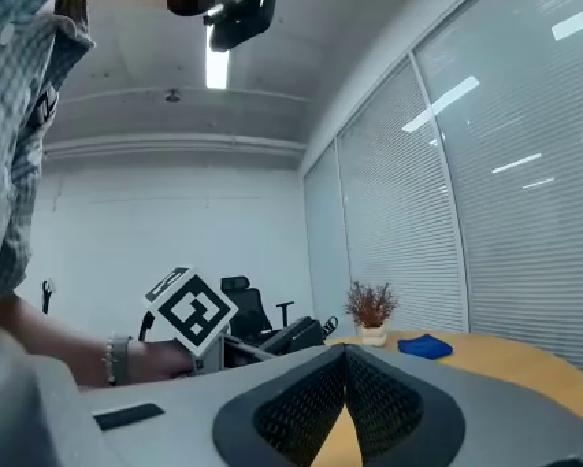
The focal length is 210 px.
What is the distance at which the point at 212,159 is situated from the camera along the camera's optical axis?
2.92m

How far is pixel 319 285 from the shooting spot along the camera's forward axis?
7.913ft

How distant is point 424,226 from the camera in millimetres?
929

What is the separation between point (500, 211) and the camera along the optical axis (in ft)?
1.77

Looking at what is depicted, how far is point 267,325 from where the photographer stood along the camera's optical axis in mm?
2133

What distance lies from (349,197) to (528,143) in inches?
52.49

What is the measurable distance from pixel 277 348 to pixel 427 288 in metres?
0.98

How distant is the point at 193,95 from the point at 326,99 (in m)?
1.73

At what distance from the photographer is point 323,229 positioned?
7.356ft

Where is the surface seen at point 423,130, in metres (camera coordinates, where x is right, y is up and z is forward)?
(0.681, 0.581, 0.912)

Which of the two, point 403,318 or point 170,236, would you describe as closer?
point 403,318

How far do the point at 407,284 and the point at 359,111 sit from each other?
1.40m

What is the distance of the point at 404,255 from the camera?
1078 mm

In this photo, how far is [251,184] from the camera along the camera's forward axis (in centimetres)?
290.5

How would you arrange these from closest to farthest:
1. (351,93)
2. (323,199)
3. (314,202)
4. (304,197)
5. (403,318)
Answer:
(403,318), (351,93), (323,199), (314,202), (304,197)

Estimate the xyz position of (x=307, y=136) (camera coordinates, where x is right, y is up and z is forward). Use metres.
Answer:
(0.168, 1.304, 2.679)

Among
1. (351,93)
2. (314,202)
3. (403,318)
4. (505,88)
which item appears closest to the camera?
(505,88)

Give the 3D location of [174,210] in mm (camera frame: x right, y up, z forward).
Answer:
(-1574, 316, 2750)

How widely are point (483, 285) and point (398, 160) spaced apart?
0.85 m

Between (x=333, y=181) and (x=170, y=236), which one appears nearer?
(x=333, y=181)

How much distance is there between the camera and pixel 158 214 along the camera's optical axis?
2.72 m

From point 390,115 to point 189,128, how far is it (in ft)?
8.90
